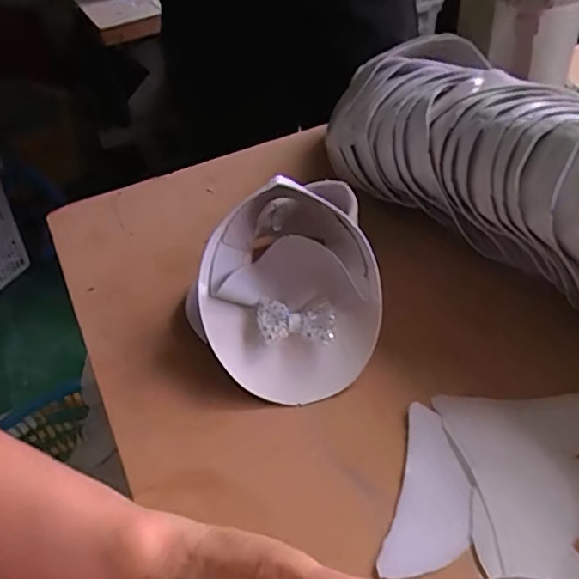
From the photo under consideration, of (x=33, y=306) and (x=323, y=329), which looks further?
(x=33, y=306)

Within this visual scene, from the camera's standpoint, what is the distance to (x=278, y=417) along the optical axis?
15.00 inches

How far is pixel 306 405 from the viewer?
1.266 feet

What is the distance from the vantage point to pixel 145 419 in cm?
38.5

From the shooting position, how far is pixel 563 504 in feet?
1.06

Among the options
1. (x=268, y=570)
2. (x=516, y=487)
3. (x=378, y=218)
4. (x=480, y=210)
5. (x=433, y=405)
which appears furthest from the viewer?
(x=378, y=218)

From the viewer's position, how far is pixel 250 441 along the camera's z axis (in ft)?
1.21

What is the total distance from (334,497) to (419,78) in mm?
363

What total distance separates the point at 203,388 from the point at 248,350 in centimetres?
4.2

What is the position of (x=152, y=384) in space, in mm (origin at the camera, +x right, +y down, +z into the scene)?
(-100, 69, 410)

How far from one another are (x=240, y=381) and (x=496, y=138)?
0.26 m

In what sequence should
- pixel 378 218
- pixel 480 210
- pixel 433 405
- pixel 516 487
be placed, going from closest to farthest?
pixel 516 487
pixel 433 405
pixel 480 210
pixel 378 218

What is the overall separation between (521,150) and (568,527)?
24.1 centimetres

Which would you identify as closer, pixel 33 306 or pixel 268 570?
pixel 268 570

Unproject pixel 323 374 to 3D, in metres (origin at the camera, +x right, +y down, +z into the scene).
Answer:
(0.024, 0.059, 0.391)

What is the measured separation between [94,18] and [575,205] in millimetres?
1479

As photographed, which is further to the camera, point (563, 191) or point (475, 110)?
point (475, 110)

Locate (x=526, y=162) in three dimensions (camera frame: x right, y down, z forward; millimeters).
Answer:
(162, -87, 387)

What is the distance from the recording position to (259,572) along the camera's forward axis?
196 millimetres

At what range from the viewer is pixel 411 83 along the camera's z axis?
501 mm

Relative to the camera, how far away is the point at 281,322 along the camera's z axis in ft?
1.32

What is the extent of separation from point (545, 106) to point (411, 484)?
0.923 feet

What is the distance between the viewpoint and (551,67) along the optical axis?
1.850 feet
